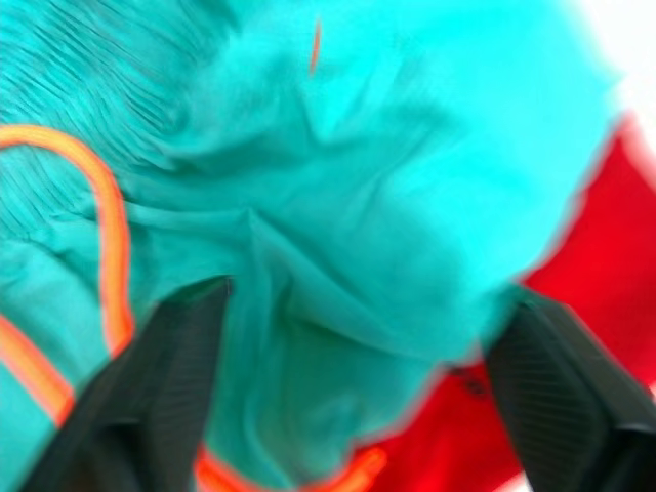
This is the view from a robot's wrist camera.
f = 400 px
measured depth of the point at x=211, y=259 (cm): 10.6
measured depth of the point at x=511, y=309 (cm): 7.8
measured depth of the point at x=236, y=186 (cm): 10.3
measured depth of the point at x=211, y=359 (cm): 8.7
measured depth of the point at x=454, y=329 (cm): 8.1
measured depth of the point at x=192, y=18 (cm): 10.2
